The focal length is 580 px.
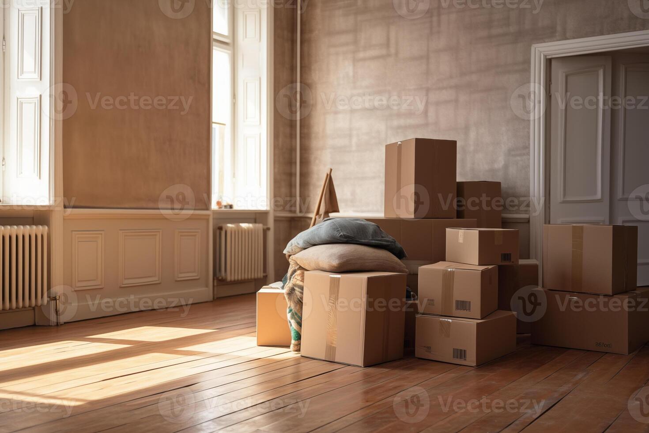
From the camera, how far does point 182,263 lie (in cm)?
510

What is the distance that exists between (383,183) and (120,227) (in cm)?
245

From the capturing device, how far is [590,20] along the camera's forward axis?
4605 millimetres

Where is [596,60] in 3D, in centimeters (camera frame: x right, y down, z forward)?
(220, -126, 470)

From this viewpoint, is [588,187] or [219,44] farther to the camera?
[219,44]

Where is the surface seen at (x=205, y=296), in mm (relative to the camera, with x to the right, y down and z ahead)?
(-1088, 733, 5316)

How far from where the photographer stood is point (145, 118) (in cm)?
477

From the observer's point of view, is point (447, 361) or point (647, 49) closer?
point (447, 361)

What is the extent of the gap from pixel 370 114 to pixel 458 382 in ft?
11.5

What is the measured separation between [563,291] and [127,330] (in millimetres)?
2780

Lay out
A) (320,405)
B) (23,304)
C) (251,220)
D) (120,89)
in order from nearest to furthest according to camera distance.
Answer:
(320,405), (23,304), (120,89), (251,220)

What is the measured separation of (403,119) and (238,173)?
1813 mm

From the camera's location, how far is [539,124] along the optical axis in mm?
4797

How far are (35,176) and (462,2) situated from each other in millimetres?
3783

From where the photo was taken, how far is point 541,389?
2.56 m

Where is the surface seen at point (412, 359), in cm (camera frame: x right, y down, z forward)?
(48, 77, 315)

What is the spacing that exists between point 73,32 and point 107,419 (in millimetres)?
3087

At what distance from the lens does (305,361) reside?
309 cm

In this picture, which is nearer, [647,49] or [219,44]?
[647,49]

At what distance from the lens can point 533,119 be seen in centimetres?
482

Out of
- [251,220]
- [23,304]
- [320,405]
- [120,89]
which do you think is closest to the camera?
[320,405]

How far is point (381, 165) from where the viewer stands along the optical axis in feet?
18.5

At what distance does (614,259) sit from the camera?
3260mm
